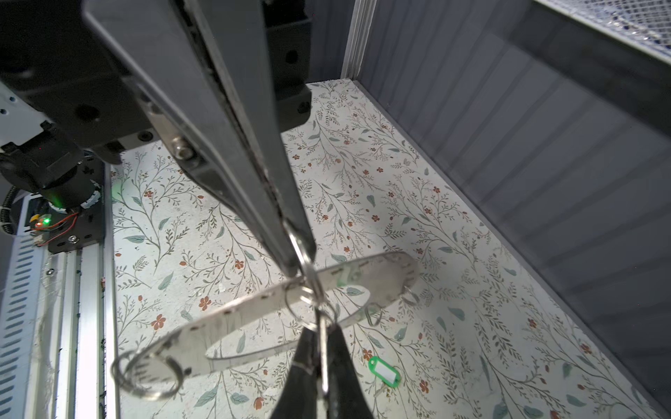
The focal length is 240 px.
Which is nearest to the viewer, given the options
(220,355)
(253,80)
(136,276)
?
(253,80)

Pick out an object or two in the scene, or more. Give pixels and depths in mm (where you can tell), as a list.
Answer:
- keyring (254, 308)
- green tag (383, 372): 348 mm

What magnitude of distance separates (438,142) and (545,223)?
29.2 cm

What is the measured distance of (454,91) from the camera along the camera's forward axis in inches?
22.37

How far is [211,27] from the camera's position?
0.209 feet

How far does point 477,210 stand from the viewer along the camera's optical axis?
0.57m

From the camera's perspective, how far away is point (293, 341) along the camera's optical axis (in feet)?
1.16

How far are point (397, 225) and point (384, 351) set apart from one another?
232mm

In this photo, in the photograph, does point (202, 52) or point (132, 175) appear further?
point (132, 175)

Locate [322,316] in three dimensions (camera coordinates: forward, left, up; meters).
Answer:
(0.092, 0.000, -0.041)

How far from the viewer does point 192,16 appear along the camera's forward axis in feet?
0.22

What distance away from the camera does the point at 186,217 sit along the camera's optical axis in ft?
1.47

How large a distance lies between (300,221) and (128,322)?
423 millimetres

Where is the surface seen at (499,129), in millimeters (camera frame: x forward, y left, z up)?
(505, -380, 150)

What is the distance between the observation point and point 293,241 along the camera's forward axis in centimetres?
6.1

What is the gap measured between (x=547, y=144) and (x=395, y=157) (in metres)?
0.30

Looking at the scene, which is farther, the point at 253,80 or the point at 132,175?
the point at 132,175

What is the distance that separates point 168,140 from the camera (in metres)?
0.09
